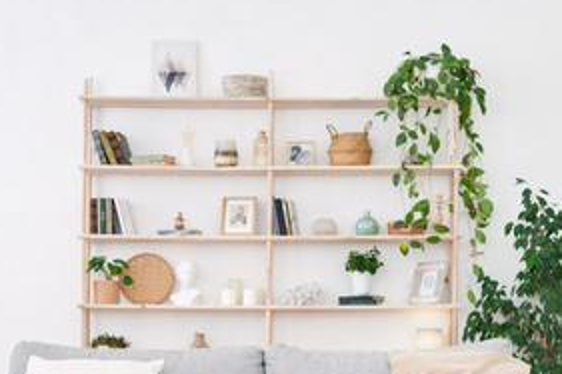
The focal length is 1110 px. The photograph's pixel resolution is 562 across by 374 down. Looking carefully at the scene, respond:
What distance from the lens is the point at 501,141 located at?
634 cm

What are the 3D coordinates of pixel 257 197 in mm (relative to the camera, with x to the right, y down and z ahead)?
(-135, 59, 6302)

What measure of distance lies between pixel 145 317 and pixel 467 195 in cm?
191

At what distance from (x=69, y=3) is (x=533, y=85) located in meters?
2.65

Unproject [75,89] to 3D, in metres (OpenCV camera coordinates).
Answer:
(-1.16, -0.54, 6.34)

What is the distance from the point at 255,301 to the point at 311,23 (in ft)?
5.25

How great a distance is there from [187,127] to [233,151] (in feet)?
1.14

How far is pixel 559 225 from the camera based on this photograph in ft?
19.7

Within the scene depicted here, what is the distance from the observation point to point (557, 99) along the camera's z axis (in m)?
6.37

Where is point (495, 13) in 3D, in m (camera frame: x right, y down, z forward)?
(1.21, -0.98, 6.42)

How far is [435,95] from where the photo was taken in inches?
238

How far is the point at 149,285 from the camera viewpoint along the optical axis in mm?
6172

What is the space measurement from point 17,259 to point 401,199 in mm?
2180

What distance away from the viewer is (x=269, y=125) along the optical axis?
617cm

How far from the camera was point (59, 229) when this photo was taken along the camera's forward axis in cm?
626

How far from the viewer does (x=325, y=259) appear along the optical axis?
625 centimetres

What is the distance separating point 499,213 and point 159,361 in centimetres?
279

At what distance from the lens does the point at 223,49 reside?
6361 millimetres
